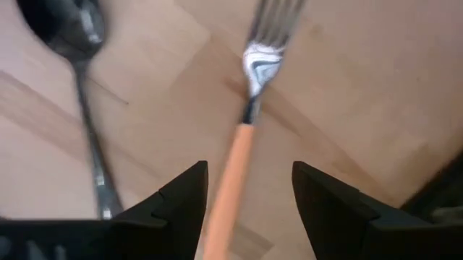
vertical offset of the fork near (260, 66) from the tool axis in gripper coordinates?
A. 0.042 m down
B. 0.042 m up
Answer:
B. 0.042 m up
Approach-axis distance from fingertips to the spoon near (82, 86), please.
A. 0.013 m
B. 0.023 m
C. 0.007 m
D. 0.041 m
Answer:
D. 0.041 m
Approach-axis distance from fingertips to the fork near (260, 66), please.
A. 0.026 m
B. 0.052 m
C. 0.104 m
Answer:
B. 0.052 m
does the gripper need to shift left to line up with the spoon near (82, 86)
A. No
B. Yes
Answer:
B. Yes
